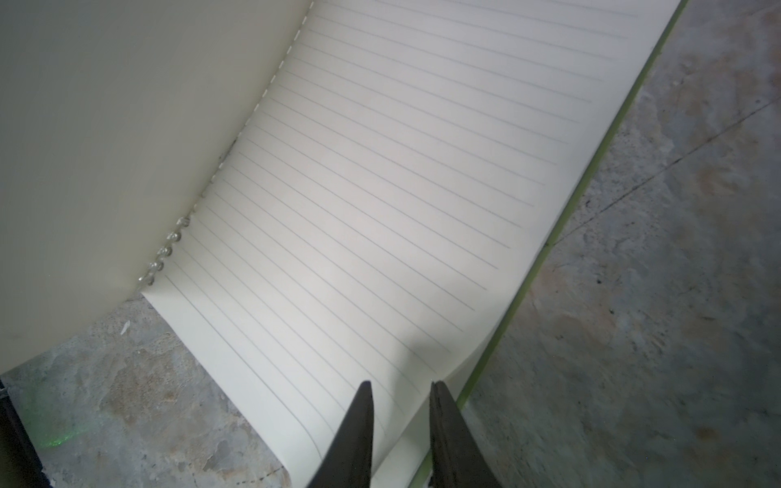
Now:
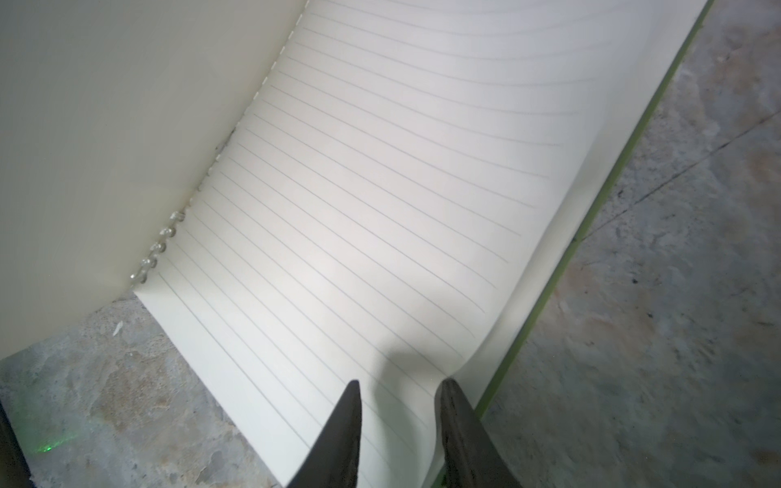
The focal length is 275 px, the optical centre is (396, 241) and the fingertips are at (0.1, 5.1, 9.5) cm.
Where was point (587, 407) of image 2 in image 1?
[556, 393]
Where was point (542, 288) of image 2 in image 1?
[518, 288]
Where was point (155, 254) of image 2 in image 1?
[162, 258]
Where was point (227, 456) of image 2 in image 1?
[233, 445]
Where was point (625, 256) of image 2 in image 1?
[591, 259]
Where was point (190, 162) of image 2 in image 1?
[196, 171]
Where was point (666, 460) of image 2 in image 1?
[622, 438]
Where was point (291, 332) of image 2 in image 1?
[291, 328]
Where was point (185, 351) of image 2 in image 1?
[192, 347]
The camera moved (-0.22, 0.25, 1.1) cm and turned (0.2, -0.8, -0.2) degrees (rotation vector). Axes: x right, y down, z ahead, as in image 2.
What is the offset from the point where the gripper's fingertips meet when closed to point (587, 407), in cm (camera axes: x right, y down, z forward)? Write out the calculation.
Match in image 1: (556, 393)
Lens distortion: small
Corrected for the turn = (556, 393) rotated by (-0.2, 0.8, 0.2) degrees = (561, 396)
Shift in x = 561 - 587 = -26 px
Pixels from centre = 561 - 396 = 165 px
Depth = (focal length · move right - pixels from centre · move ahead) / shift = (275 · (-0.22) - 165 · 1.1) / (-26) = (-60.5 - 181.5) / (-26) = -242 / (-26) = 9.3 cm
Right of the camera ≈ 6.4 cm
Down from the camera ≈ 5.3 cm
Offset = (right, down, depth) - fingertips = (6.4, 5.3, 9.3) - (0.1, 5.1, 9.5) = (6.3, 0.2, -0.2) cm
Is that point where the fingertips would close? no
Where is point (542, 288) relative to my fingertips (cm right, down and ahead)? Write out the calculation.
Match in image 1: (518, 288)
Lens distortion: small
Corrected for the turn = (518, 288) rotated by (-0.2, 0.8, 0.2) degrees = (523, 290)
Shift in x = 523 - 542 = -19 px
Pixels from centre = 523 - 396 = 127 px
Depth = (focal length · move right - pixels from centre · move ahead) / shift = (275 · (-0.22) - 127 · 1.1) / (-19) = (-60.5 - 139.7) / (-19) = -200.2 / (-19) = 10.5 cm
Right of the camera = (x - centre x) · depth / focal length = (542 - 396) · 10.5 / 275 = 5.6 cm
Down from the camera = (y - centre y) · depth / focal length = (288 - 241) · 10.5 / 275 = 1.8 cm
Offset = (right, down, depth) - fingertips = (5.6, 1.8, 10.5) - (0.1, 5.1, 9.5) = (5.5, -3.3, 1.0) cm
Is that point where the fingertips would close? no
